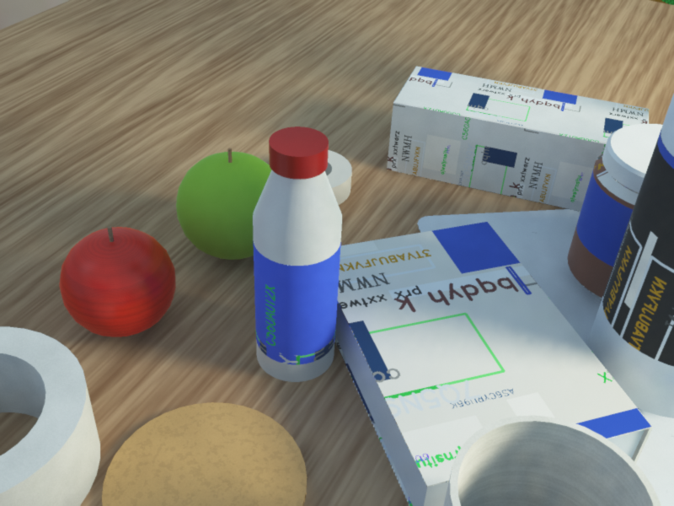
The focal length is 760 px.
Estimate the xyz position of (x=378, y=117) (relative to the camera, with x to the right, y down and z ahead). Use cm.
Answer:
(4.0, -12.8, 72.2)

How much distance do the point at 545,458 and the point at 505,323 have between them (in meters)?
0.13

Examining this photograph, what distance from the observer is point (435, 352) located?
0.43 metres

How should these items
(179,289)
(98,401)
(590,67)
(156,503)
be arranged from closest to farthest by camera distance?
(156,503) → (98,401) → (179,289) → (590,67)

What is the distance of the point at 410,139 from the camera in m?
0.62

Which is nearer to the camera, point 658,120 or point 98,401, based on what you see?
point 98,401

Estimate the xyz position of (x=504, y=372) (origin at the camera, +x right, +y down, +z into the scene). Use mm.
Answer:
(93, 66, 421)

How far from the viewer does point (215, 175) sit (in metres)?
0.50

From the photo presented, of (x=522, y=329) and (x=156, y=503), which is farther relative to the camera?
(x=522, y=329)

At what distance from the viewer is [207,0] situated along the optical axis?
3.086 feet

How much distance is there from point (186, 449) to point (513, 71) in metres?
0.57

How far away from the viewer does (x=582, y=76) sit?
2.676 ft

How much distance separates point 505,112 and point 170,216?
27.4 centimetres

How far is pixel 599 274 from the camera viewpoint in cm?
51.3

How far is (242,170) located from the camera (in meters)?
0.51

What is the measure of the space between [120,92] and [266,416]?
16.98 inches

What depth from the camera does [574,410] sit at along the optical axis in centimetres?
40.2
